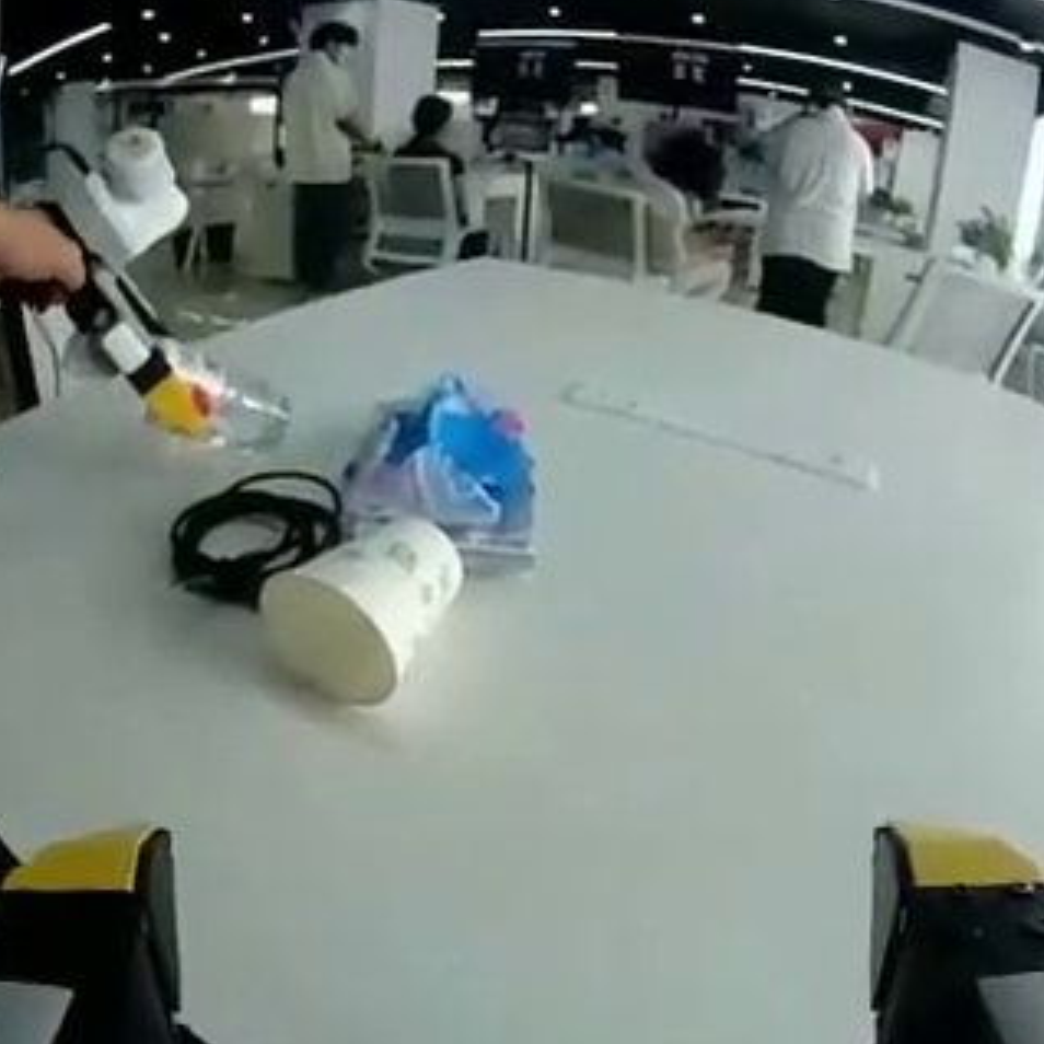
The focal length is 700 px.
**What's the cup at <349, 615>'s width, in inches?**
Approximately 2.6 inches.

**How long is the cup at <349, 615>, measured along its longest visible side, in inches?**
It's 3.8 inches long.

